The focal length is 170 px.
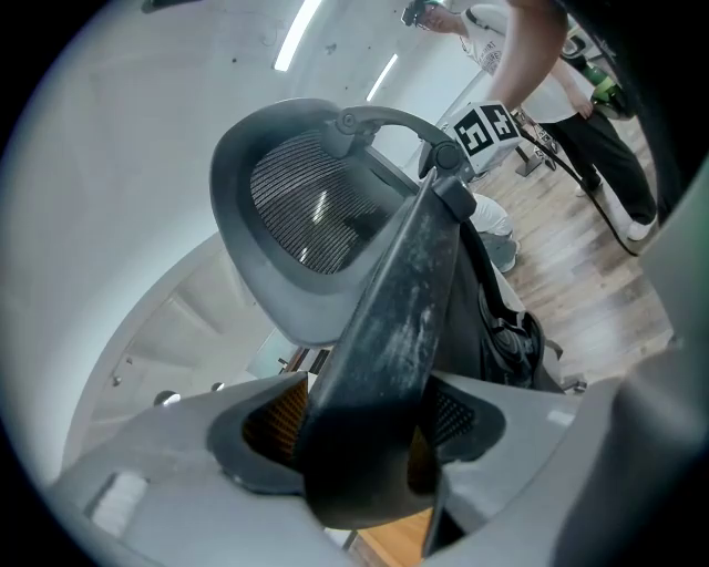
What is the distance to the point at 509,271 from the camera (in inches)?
50.92
